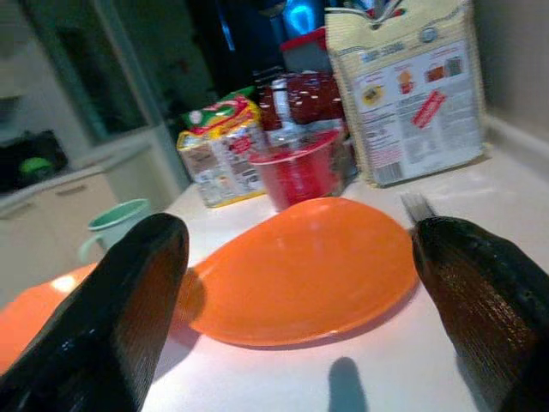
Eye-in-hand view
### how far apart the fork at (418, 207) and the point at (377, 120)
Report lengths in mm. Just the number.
112

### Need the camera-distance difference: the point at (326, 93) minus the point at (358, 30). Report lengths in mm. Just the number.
76

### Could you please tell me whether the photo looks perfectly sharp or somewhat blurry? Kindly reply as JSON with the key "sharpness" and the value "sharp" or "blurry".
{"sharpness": "blurry"}

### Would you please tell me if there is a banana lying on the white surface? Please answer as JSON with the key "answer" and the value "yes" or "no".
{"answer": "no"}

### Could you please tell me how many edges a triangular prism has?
Nine edges

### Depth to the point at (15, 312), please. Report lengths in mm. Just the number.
331

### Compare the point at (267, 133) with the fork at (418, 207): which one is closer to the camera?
fork at (418, 207)

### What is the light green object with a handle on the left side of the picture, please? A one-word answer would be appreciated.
Mug

